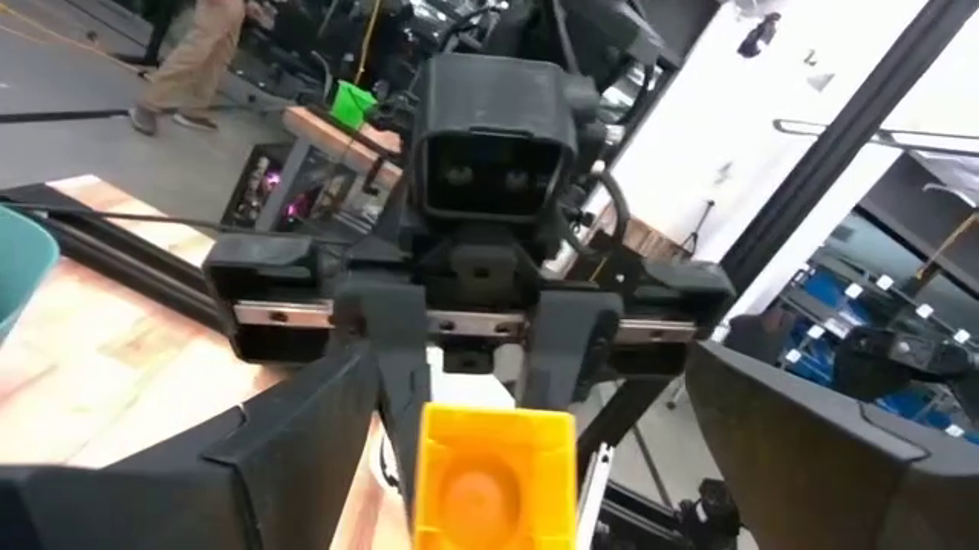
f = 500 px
Q1. In the end effector's frame, what's the up/down move from the current aim to the block?
A1. down by 18 mm

